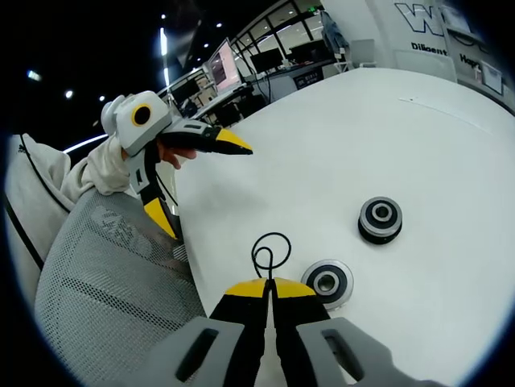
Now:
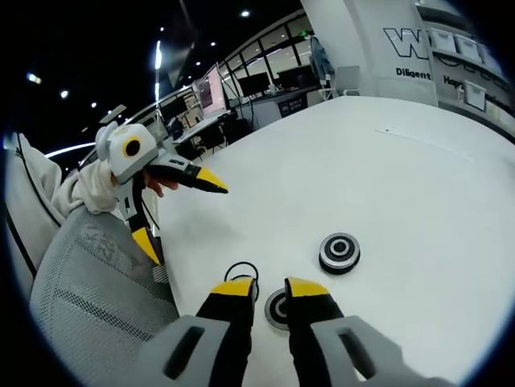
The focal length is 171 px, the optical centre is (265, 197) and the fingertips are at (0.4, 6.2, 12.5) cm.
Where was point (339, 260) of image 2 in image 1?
[382, 226]
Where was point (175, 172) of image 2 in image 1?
[191, 137]
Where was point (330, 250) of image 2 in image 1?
[372, 215]
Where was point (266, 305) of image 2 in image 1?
[303, 281]
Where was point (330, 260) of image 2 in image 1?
[372, 226]
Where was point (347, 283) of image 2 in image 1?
[390, 253]
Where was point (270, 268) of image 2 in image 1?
[304, 238]
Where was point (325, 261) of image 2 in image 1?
[367, 228]
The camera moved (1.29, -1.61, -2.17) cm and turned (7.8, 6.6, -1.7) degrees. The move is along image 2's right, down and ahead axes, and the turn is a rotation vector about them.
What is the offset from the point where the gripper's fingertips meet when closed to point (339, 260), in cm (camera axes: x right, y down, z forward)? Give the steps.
Same point in image 1: (382, 226)
Lens distortion: too large to triangulate
Estimated depth ~ 14.5 cm
Right of the camera ~ 7.1 cm
Down from the camera ~ 5.9 cm
From the fingertips = (right, down, depth) - fingertips = (7.1, 5.9, 14.5) - (0.4, 6.2, 12.5) = (6.7, -0.3, 2.0) cm
If I closed now, would that point be between the fingertips? no
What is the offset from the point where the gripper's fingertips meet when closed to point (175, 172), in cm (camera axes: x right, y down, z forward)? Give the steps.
Same point in image 1: (191, 137)
Lens distortion: too large to triangulate
Estimated depth ~ 21.6 cm
Right of the camera ~ -12.9 cm
Down from the camera ~ -3.5 cm
From the fingertips = (right, down, depth) - fingertips = (-12.9, -3.5, 21.6) - (0.4, 6.2, 12.5) = (-13.3, -9.7, 9.1) cm
If I closed now, would that point be between the fingertips? no
